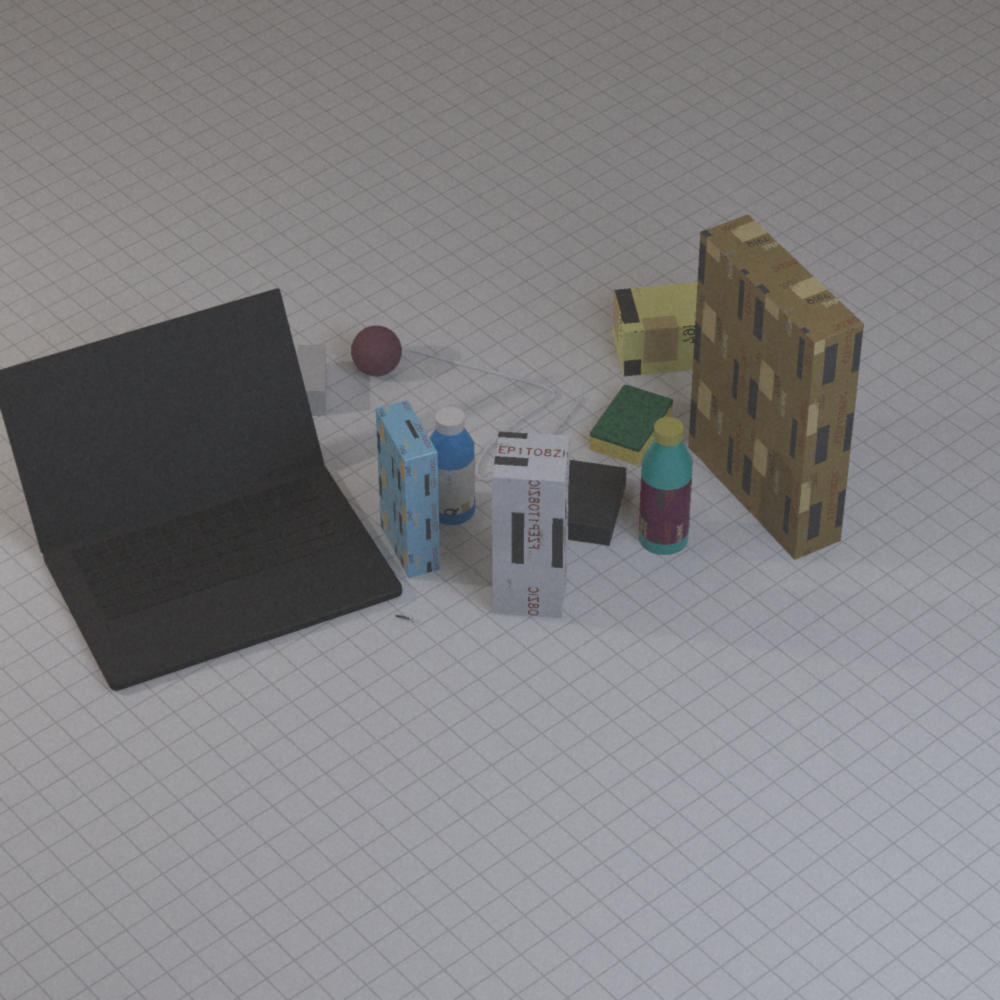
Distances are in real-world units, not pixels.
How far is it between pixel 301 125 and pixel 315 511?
71.3 cm

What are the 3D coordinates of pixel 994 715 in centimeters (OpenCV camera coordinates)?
(48.7, 21.2, 285.2)

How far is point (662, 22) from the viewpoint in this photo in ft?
12.284

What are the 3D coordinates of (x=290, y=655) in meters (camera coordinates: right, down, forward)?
(-0.211, 0.157, 2.914)

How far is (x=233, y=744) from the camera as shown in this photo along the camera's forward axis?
2826 millimetres

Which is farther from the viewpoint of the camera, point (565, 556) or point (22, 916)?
point (565, 556)

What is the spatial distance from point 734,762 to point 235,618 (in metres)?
0.530

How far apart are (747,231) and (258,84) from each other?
36.69 inches

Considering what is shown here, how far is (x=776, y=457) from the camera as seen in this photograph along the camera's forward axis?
9.733 feet

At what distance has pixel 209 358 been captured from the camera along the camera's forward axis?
304.3 centimetres

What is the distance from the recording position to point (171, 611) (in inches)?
115.89

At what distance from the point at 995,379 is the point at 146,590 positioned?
97.7cm

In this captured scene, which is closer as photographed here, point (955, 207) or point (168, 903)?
point (168, 903)

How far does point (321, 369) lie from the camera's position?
10.445 feet

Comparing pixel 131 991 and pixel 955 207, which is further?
pixel 955 207

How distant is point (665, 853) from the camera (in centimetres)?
272.4

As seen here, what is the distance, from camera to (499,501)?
9.345ft
